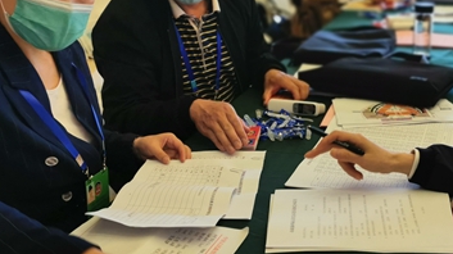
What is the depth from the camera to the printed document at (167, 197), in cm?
116.2
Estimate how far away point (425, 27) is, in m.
2.05
